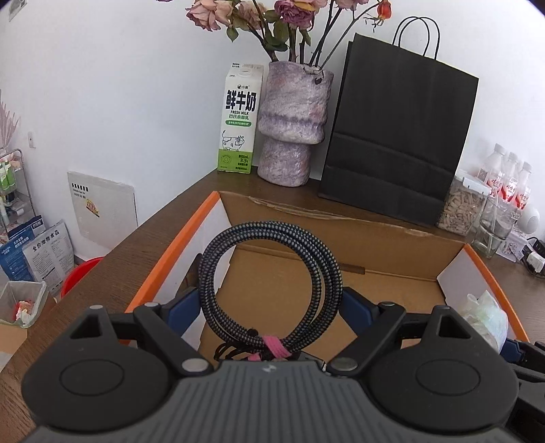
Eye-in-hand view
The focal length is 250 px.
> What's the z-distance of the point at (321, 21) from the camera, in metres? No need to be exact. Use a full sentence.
The distance from the camera to the point at (321, 21) is 0.37 m.
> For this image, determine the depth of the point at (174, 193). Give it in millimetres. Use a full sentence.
Measured from the camera, the point at (174, 193) is 722 mm away.
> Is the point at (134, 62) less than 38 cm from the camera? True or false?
false
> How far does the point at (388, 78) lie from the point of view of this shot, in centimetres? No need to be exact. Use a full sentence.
The point at (388, 78) lies at roughly 36 cm from the camera.
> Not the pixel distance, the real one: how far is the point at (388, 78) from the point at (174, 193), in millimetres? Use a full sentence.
distance from the point at (388, 78) to the point at (174, 193) is roughly 634 mm
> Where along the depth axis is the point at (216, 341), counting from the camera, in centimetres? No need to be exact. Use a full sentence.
The camera sees the point at (216, 341) at a depth of 20 cm.
